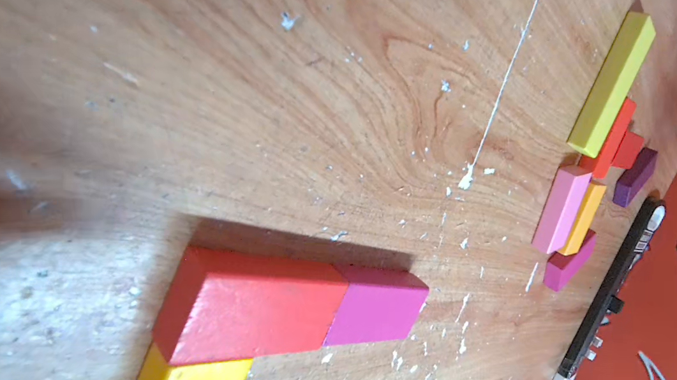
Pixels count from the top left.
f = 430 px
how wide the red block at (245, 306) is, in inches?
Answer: 1.3 in.
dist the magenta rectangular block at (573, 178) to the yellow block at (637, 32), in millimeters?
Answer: 96 mm.
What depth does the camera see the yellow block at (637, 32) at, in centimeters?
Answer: 27.8 cm.
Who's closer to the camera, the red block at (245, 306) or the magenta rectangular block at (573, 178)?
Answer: The red block.
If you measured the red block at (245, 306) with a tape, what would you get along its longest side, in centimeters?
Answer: 6.0 cm.
